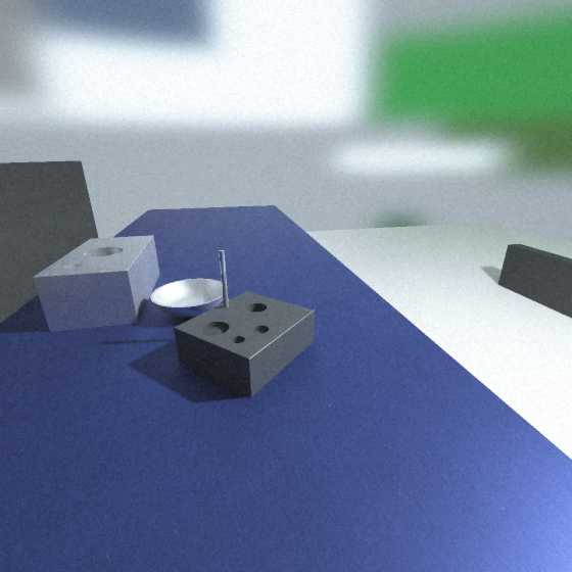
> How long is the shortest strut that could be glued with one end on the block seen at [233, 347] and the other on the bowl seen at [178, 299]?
Approx. 1.3 inches.
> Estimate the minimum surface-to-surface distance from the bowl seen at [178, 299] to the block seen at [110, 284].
Approx. 0.6 inches.
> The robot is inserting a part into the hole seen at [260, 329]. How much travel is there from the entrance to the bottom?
Approx. 0.2 inches.
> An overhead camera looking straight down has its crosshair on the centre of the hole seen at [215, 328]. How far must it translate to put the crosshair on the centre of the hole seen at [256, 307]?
Approx. 2.3 inches.
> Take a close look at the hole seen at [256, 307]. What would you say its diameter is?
Approx. 0.9 inches.
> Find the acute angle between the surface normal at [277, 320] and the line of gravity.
Approx. 0 deg.
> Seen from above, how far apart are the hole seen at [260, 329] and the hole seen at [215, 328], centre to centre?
Approx. 1.7 inches.
